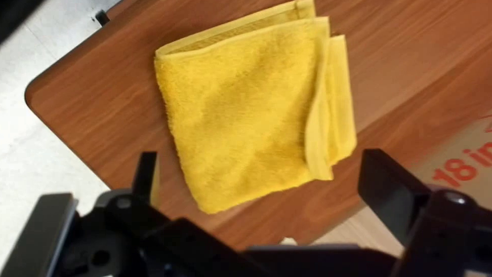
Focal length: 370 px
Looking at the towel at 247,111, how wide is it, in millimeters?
roughly 175 mm
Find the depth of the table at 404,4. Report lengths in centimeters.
The camera is 35.3 cm from the table at 404,4.
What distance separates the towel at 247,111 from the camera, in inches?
The depth is 13.5 in.
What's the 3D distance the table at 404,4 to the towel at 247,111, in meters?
Best guess: 0.182 m.
